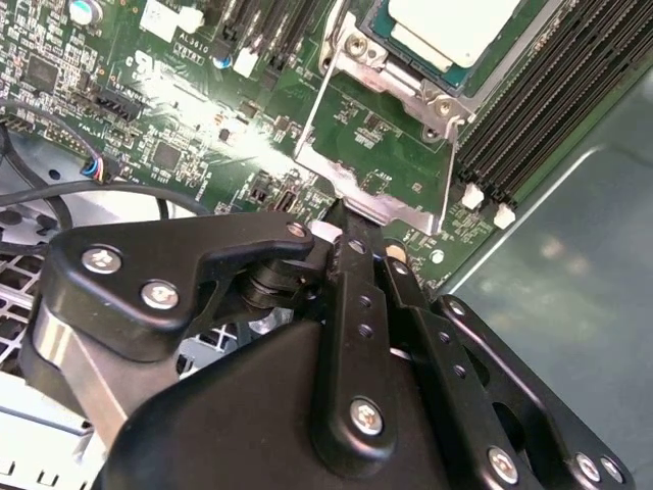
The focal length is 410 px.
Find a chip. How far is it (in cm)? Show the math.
Pixel: (42, 74)
Edge pixels: (37, 89), (46, 61)
Size in pixels = sqrt((46 - 37)^2 + (89 - 61)^2) = 29 px
Actual size: about 1.3 cm
Depth = focal length * actual size / size in pixels = 410 * 1.3 / 29 = 18.4 cm
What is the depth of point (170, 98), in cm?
17.6
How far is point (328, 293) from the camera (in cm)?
9.8
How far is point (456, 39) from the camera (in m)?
0.158
